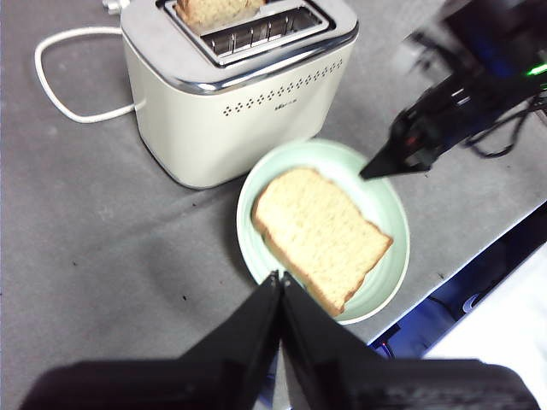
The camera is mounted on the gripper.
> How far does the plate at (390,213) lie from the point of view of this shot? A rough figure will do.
around 48 centimeters
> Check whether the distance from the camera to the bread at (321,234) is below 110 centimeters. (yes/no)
yes
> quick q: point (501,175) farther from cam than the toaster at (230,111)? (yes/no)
yes
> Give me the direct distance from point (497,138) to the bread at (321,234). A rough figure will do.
around 41 centimeters
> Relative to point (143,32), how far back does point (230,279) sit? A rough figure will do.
around 8 centimeters
